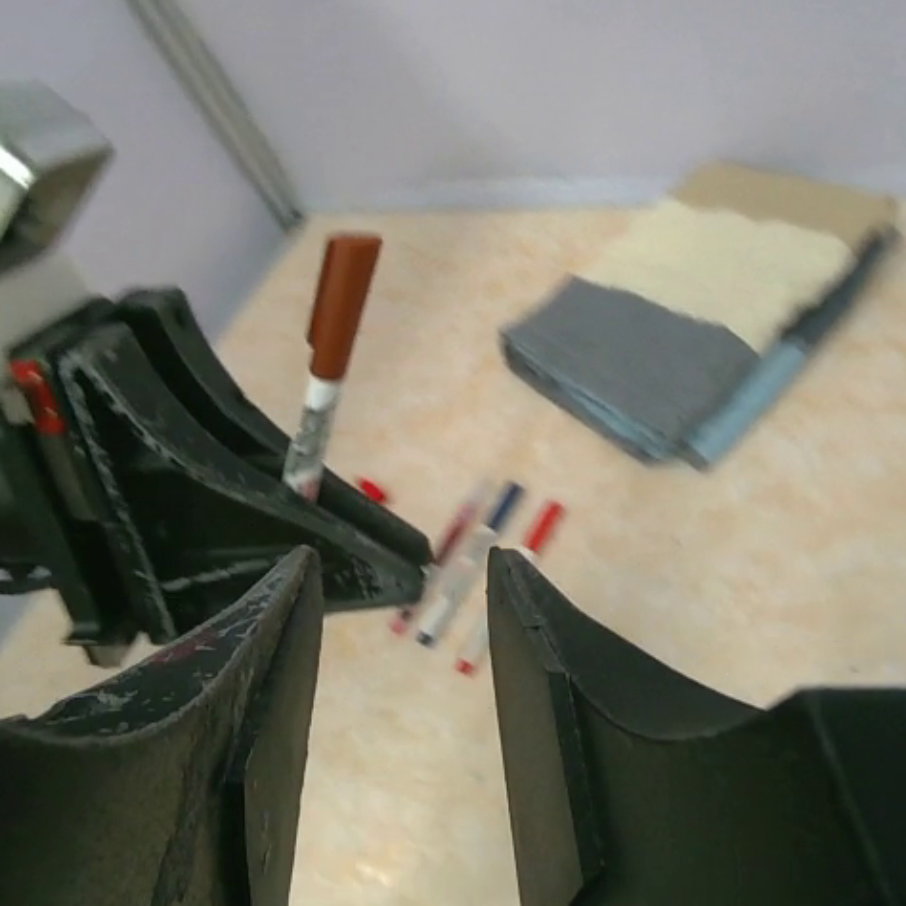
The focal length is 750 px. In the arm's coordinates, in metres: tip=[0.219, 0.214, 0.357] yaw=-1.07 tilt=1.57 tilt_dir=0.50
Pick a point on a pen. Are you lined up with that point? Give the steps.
Pen: at (352, 257)
Where the gripper would land, going straight down: (668, 888)
Gap right in the image ≈ -0.008 m
Gap up in the image ≈ 0.082 m
Image right, in the arm's axes = (cos(yaw), sin(yaw)) = (cos(-1.07), sin(-1.07)) = (0.480, -0.877)
Image up, in the arm's axes = (-sin(yaw), cos(yaw)) = (0.877, 0.480)
Move = gap right × image right + gap up × image up = -0.008 × (0.480, -0.877) + 0.082 × (0.877, 0.480) = (0.068, 0.046) m
Goal = tip + move = (0.219, 0.214) + (0.068, 0.046) = (0.287, 0.260) m
Length of the move = √(0.068² + 0.046²) = 0.082 m
Lined up (within 0.02 m)? 0.082 ≥ 0.02, so no
